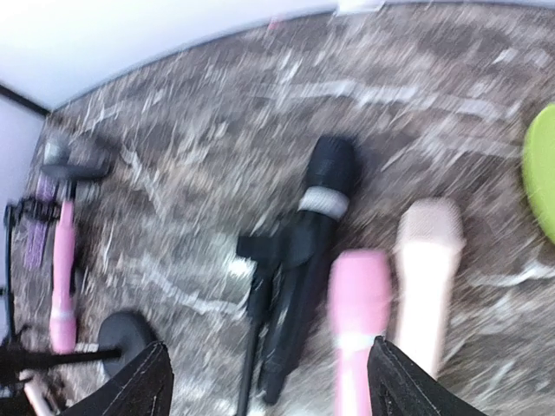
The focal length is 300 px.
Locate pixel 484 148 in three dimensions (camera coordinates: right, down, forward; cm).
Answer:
(19.4, -5.4, 21.7)

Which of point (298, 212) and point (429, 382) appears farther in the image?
point (298, 212)

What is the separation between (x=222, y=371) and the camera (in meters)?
0.27

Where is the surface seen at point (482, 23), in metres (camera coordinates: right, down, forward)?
(0.248, -0.216, 0.237)

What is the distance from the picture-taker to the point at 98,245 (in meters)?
0.39

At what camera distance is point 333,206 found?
225mm

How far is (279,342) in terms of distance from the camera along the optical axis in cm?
20.9

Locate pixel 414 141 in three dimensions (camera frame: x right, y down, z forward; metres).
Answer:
(0.133, -0.062, 0.247)

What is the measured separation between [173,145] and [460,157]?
1.089 ft

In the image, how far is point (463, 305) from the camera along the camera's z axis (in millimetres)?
198

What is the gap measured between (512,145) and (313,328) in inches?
9.82

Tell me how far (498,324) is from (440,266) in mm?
88

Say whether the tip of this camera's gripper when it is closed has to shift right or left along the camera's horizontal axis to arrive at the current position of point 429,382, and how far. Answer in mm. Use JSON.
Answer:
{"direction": "right", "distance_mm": 43}

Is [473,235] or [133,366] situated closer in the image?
[133,366]

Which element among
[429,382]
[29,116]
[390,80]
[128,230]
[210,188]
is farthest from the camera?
[29,116]

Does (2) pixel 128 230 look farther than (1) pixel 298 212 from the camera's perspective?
Yes

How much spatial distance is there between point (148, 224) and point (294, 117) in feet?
0.72

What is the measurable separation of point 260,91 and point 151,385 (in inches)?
12.73

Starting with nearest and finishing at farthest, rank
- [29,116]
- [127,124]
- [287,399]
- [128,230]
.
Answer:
[287,399], [128,230], [127,124], [29,116]

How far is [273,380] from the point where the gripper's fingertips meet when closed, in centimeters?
13.3

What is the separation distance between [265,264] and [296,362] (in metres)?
0.08

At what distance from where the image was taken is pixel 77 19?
0.37 metres

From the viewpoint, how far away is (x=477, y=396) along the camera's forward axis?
6.69 inches

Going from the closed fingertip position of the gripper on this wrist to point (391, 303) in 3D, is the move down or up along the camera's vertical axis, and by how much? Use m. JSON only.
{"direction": "down", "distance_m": 0.027}

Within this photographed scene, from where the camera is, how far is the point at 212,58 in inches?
15.29

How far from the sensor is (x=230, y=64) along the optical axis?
369 mm

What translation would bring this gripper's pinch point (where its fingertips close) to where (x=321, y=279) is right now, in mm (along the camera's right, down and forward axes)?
(39, 2, 126)
